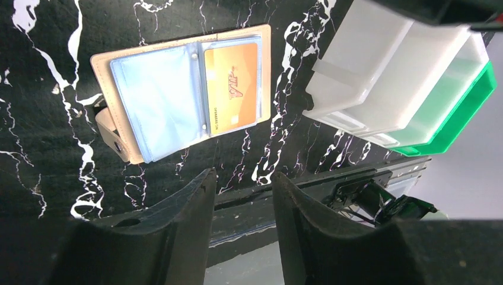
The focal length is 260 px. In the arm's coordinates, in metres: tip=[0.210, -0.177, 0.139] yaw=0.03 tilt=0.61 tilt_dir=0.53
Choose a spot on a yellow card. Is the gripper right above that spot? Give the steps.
Yellow card: pixel (229, 60)
Going straight down, the gripper lands at: (176, 103)
Error right in the picture ≈ 0.054 m
Error up in the picture ≈ 0.030 m
Picture right, in the arm's axes = (cos(yaw), sin(yaw)) = (cos(0.03), sin(0.03)) = (1.000, 0.030)
Picture up, in the arm's axes = (-sin(yaw), cos(yaw)) = (-0.030, 1.000)
Move = error right × picture right + error up × picture up = 0.054 × (1.000, 0.030) + 0.030 × (-0.030, 1.000) = (0.053, 0.032) m
Goal = tip + move = (0.210, -0.177) + (0.053, 0.032) = (0.263, -0.145) m
Length of the move = √(0.053² + 0.032²) = 0.062 m
Lined up (within 0.02 m)? 0.062 ≥ 0.02, so no
